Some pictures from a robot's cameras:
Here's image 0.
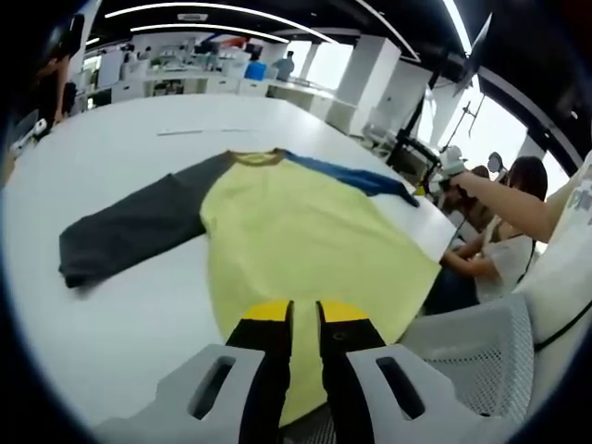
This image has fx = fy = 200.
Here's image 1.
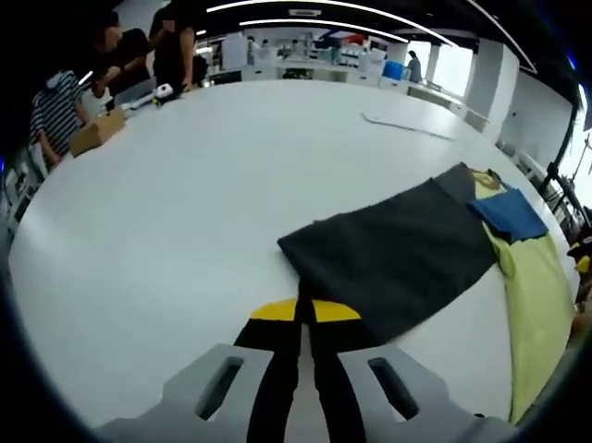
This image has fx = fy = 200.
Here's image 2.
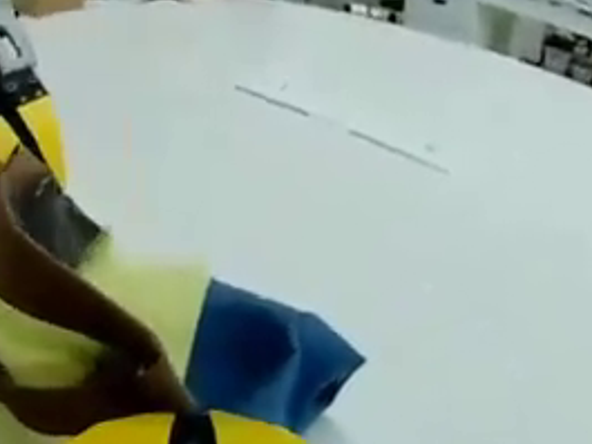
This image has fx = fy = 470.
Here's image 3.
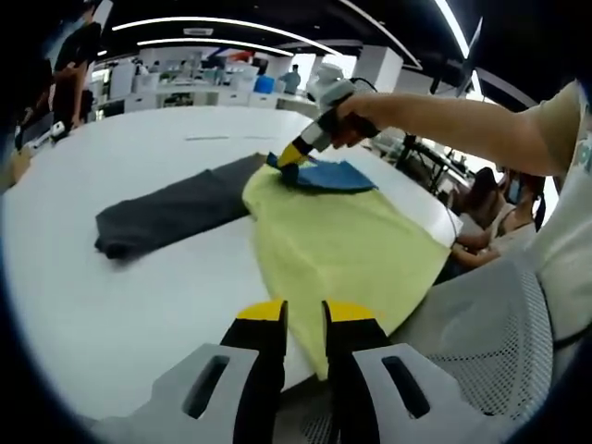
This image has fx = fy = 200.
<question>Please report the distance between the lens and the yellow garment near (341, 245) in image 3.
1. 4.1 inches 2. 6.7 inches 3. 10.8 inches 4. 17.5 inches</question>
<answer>3. 10.8 inches</answer>
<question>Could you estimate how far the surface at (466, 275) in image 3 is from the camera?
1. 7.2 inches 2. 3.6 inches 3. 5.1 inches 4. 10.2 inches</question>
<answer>1. 7.2 inches</answer>
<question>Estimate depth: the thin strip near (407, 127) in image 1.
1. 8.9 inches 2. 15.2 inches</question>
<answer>2. 15.2 inches</answer>
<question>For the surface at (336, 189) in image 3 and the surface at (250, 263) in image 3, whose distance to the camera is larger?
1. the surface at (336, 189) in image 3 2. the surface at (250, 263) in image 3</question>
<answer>1. the surface at (336, 189) in image 3</answer>
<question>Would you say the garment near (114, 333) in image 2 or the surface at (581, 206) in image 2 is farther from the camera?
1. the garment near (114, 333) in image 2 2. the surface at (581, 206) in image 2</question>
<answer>2. the surface at (581, 206) in image 2</answer>
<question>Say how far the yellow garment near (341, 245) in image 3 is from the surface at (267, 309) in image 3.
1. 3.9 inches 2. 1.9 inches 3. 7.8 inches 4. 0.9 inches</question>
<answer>3. 7.8 inches</answer>
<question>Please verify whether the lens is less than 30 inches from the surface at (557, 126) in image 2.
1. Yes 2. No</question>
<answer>1. Yes</answer>
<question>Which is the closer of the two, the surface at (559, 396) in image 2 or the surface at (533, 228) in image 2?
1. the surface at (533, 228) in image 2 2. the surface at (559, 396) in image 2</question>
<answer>2. the surface at (559, 396) in image 2</answer>
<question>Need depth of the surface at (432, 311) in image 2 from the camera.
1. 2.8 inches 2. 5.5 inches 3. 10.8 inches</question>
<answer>3. 10.8 inches</answer>
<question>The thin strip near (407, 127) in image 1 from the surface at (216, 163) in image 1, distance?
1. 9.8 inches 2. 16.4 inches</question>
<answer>2. 16.4 inches</answer>
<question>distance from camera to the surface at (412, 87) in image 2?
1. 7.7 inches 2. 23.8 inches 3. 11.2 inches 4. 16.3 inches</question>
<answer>2. 23.8 inches</answer>
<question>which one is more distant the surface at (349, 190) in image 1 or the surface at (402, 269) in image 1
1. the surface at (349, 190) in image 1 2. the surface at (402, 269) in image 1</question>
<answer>1. the surface at (349, 190) in image 1</answer>
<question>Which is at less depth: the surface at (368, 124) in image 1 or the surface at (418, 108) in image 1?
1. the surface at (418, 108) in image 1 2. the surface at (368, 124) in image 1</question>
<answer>2. the surface at (368, 124) in image 1</answer>
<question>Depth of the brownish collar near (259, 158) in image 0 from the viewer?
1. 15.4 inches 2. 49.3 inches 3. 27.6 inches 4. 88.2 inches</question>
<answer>1. 15.4 inches</answer>
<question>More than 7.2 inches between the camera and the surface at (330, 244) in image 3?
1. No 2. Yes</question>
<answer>2. Yes</answer>
